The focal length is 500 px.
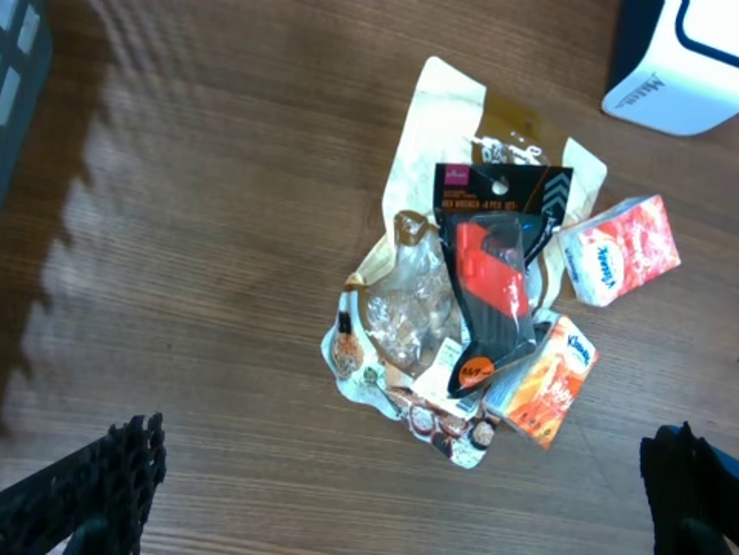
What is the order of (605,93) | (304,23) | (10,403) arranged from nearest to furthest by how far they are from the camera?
(10,403) → (304,23) → (605,93)

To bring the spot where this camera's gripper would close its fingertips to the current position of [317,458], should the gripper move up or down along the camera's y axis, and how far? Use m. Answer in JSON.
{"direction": "down", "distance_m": 0.078}

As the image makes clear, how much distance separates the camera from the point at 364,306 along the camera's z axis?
29.0 centimetres

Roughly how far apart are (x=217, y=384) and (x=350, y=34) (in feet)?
0.769

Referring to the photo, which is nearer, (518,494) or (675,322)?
(518,494)

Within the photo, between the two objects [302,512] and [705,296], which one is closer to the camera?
[302,512]

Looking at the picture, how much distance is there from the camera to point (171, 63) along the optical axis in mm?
304

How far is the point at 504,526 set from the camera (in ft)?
1.082

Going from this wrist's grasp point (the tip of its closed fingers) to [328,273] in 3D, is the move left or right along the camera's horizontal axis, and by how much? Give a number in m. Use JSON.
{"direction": "left", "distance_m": 0.030}

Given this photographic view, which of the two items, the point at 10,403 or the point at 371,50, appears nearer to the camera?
the point at 10,403

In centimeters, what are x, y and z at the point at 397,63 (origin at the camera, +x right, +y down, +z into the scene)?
(1.9, -14.0, 32.8)

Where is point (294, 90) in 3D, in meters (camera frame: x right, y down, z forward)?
(-0.046, -0.117, 0.316)

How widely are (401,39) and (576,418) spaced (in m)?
0.286

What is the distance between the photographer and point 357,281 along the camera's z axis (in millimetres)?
299

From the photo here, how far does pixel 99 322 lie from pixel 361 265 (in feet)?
0.504

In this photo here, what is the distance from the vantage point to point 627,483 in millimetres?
347

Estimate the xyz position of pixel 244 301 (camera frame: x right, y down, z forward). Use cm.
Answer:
(-7.5, 1.4, 30.6)

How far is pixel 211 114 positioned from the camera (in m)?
0.307

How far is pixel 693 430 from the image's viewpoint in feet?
1.179

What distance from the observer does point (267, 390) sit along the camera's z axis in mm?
306

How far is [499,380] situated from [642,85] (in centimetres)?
21.3

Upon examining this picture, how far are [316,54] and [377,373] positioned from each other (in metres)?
0.203

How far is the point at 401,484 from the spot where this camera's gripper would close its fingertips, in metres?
0.245

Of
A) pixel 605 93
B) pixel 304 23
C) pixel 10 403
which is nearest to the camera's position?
pixel 10 403

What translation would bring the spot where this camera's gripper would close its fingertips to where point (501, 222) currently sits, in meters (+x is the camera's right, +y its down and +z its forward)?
(0.071, -0.066, 0.190)

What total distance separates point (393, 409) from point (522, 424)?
78 mm

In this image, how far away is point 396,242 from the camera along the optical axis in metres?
0.312
